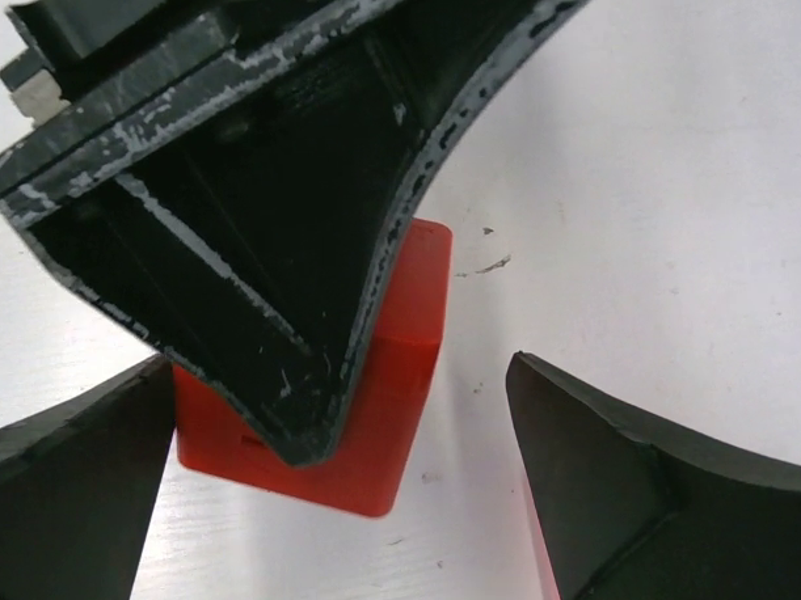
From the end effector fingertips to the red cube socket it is 3.2 centimeters.
